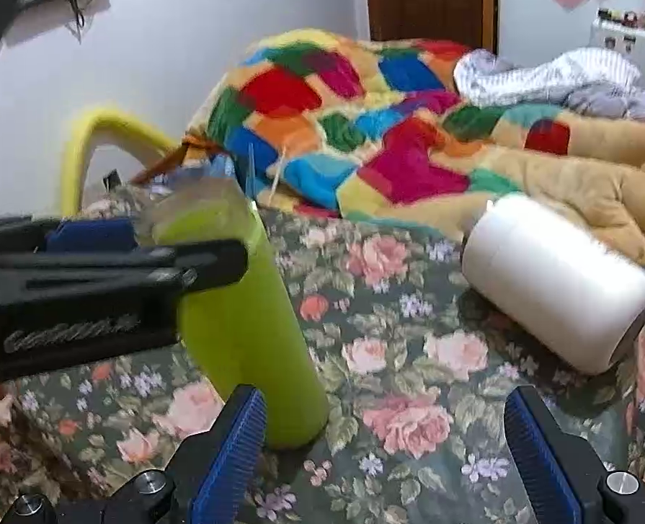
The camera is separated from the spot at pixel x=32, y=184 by 47.3 in.
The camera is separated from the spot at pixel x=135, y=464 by 11.6 in.
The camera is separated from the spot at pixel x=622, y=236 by 19.3 in.
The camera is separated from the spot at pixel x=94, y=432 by 12.7 in.
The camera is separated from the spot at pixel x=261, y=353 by 8.8 in.
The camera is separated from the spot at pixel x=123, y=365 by 14.8 in.
